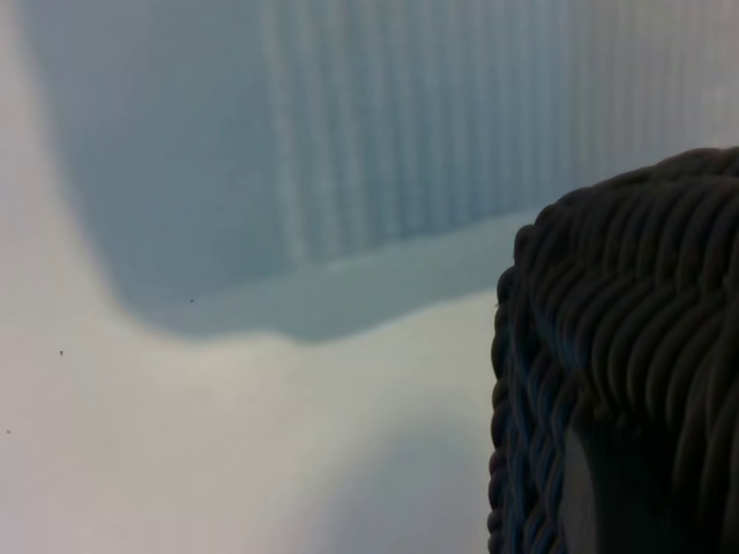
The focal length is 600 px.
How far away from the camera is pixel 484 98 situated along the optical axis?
138 millimetres

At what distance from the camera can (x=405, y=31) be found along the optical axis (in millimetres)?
123

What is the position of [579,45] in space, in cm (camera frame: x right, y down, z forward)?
(4.9, -5.3, 14.6)

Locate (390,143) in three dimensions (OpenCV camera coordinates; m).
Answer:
(0.003, -0.026, 0.130)

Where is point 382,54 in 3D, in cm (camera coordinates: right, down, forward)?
(0.1, -4.2, 12.2)

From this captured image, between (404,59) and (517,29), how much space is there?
0.03m

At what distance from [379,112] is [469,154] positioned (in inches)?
1.05

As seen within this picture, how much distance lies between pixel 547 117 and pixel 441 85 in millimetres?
34

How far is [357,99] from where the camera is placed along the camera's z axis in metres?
0.12

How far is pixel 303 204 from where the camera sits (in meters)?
0.13

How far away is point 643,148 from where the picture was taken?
17.0 cm

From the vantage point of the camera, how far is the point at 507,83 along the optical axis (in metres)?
0.14

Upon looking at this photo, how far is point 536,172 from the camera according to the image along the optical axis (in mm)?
153

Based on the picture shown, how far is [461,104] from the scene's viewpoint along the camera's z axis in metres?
0.14

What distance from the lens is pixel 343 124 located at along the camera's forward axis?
123 mm

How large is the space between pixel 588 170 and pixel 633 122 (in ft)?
0.06

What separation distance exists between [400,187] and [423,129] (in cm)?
1.4
